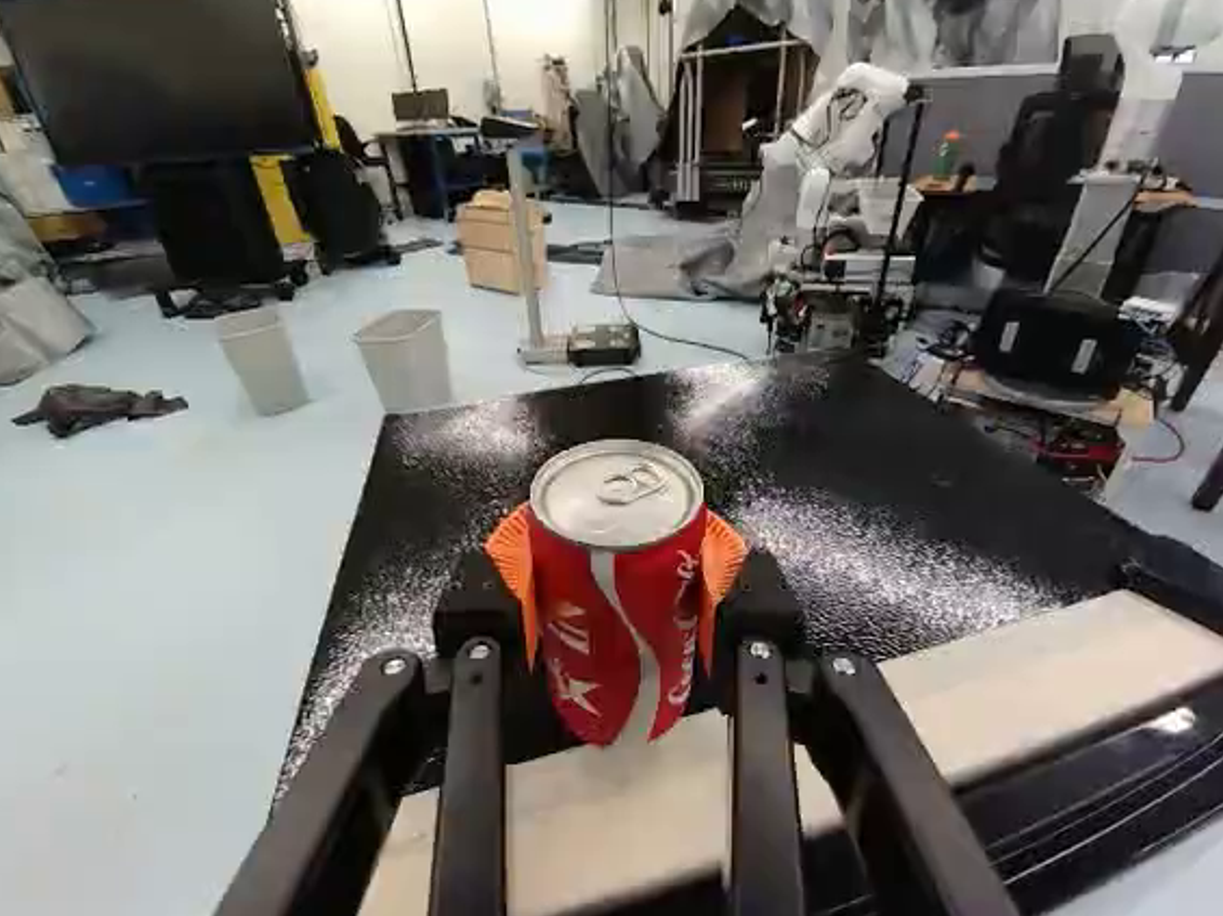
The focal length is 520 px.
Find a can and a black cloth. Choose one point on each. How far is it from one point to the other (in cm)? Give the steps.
Can: pixel (620, 590), depth: about 15.4 cm
Black cloth: pixel (96, 410), depth: about 219.5 cm
Offset in the image plane: about 228.9 cm
Depth offset = 219.5 - 15.4 = 204.1 cm
Total distance = sqrt(offset in the image plane^2 + depth offset^2) = sqrt(228.9^2 + 204.1^2) = 306.7 cm
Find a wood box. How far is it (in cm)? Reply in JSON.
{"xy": [501, 245], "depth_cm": 347.5}
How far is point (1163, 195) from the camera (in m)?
1.946
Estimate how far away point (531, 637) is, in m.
0.147
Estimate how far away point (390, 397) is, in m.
2.070
